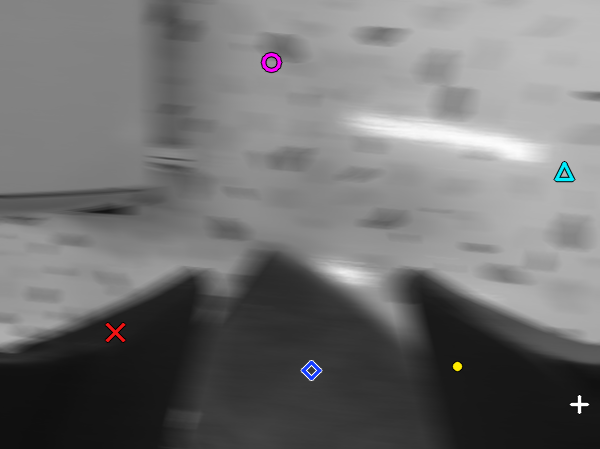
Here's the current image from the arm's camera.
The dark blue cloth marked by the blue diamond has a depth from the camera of 26.2cm.
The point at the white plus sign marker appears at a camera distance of 5.3cm.
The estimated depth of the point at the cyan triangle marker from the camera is 21.4cm.
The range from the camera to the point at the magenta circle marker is 24.9cm.
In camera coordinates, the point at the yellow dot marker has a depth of 9.7cm.
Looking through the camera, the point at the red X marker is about 8.5cm away.
